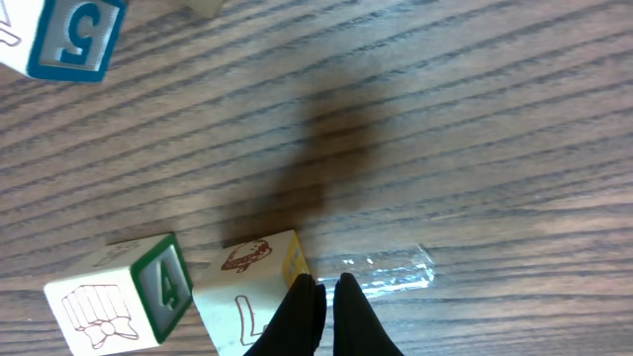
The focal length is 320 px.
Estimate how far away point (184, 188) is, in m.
0.121
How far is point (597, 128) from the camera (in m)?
0.107
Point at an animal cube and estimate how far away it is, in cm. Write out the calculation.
Location: (240, 291)
Edges: (209, 333), (287, 232)
Size in pixels = √((287 − 209)² + (333 − 232)²) = 128 px
Physical size ≈ 4.1 cm
Depth = focal length × physical size / size in pixels = 320 × 4.1 / 128 = 10.2 cm
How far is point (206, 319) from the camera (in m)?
0.097
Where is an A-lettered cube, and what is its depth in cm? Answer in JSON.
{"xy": [120, 298], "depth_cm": 10.0}
